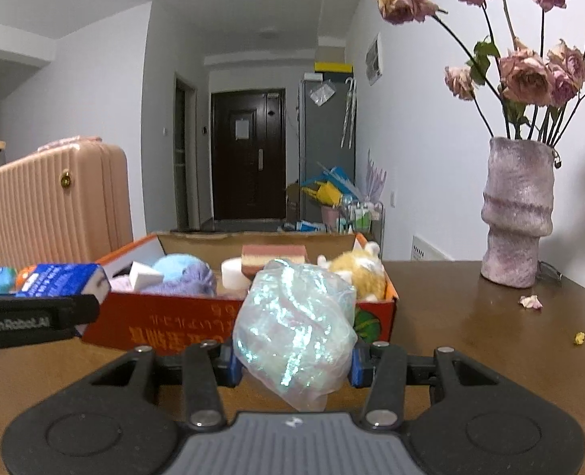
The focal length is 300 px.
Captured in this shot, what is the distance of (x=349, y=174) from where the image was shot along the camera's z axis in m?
2.930

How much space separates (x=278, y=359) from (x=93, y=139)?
21.43 inches

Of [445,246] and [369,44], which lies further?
[369,44]

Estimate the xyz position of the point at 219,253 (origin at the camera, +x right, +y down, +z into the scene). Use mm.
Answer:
(-115, 25, 460)

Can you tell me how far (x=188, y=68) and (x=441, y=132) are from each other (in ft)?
11.657

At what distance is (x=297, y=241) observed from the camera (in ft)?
1.460

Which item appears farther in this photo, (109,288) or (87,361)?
(87,361)

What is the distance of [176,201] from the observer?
11.450 ft

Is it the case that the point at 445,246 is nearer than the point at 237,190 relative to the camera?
Yes

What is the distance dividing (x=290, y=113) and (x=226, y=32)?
167.4 centimetres

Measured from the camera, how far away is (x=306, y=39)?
11.358 feet

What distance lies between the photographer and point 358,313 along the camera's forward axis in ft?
0.726

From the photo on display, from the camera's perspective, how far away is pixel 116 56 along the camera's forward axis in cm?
215.2

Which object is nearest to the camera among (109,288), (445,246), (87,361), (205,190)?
(109,288)

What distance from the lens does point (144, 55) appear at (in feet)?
7.149

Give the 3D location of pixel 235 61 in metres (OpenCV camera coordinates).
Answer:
(-0.869, -2.717, 3.963)

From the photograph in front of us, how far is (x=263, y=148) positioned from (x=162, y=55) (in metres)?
2.298

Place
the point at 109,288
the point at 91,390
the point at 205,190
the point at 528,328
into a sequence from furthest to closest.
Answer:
the point at 205,190 > the point at 528,328 > the point at 109,288 > the point at 91,390

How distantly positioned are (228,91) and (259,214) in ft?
6.865

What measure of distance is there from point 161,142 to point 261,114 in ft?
6.650

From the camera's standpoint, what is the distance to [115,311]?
24.1cm

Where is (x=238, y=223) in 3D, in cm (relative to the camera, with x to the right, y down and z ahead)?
(-86.3, -23.3, 476.6)

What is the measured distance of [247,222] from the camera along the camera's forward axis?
187.67 inches
